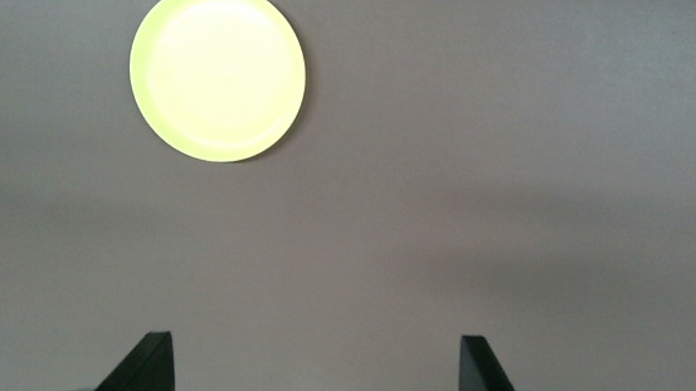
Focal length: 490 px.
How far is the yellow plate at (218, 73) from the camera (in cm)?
52.1
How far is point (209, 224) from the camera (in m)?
0.559
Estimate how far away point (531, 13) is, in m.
0.507
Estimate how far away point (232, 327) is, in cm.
58.4
